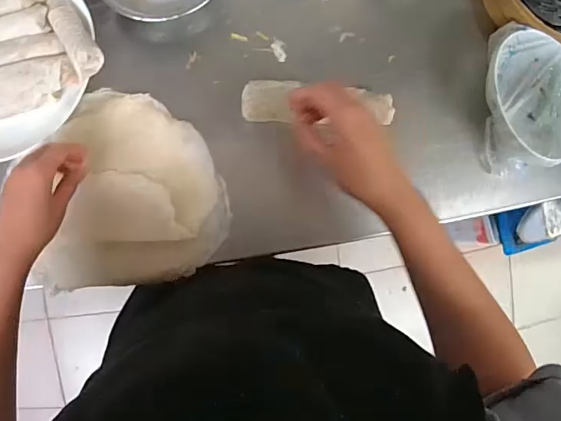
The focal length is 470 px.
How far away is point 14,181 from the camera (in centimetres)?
38.0

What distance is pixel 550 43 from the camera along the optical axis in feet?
1.75

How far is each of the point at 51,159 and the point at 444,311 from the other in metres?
0.38

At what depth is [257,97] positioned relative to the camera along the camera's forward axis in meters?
0.52

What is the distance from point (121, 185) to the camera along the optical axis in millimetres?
514

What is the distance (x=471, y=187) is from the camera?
0.57 meters

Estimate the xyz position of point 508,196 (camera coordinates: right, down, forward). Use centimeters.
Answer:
(30.7, -1.7, 57.8)

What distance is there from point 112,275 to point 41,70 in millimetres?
250

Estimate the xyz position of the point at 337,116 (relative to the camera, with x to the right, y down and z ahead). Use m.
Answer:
(0.052, -0.082, 0.412)

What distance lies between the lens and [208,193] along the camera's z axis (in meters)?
0.52

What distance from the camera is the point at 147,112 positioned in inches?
20.47

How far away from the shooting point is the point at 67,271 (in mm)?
510

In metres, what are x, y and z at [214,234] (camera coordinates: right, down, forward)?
(-0.074, 0.027, 0.529)

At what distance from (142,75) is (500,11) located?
0.49 meters

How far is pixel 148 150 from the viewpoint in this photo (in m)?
0.52
